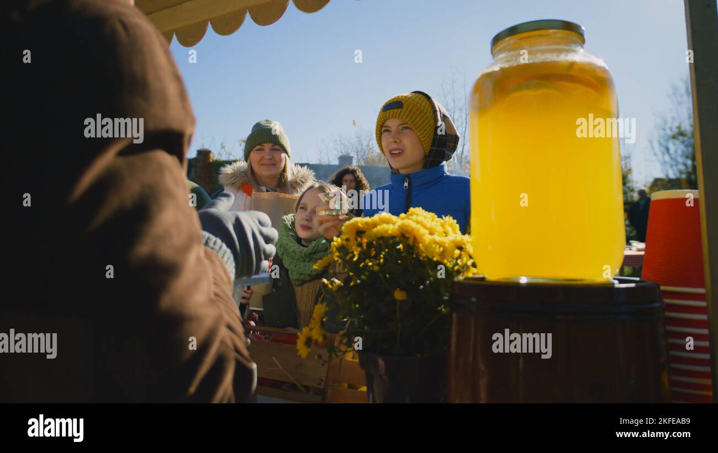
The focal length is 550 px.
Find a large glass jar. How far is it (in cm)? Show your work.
Position in the image: (545, 160)
Endpoints: (538, 22), (552, 280)
Size in the image = √((552 - 538)² + (280 - 22)²) = 258 px
Actual size ≈ 33.3 cm
Distance = focal length · actual size / size in the image = 550 · 33.3 / 258 = 71.0 cm
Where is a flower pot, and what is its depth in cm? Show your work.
Position in the image: (404, 378)
Endpoints: (366, 375), (445, 382)
Size in the image = √((445 - 366)² + (382 - 375)²) = 79 px
Actual size ≈ 10.6 cm
Distance = focal length · actual size / size in the image = 550 · 10.6 / 79 = 73.8 cm
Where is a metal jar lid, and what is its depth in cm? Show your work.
Position in the image: (540, 27)
Endpoints: (491, 40), (583, 27)
Size in the image = √((583 - 491)² + (40 - 27)²) = 93 px
Actual size ≈ 11.4 cm
Distance = focal length · actual size / size in the image = 550 · 11.4 / 93 = 67.4 cm
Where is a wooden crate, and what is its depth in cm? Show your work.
Position in the image: (306, 372)
Endpoints: (251, 353), (365, 392)
Size in the image = √((365 - 251)² + (392 - 353)²) = 120 px
Actual size ≈ 22.2 cm
Distance = focal length · actual size / size in the image = 550 · 22.2 / 120 = 101.8 cm
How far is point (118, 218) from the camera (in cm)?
53.5
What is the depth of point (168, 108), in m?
0.580
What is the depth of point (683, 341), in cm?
73.6
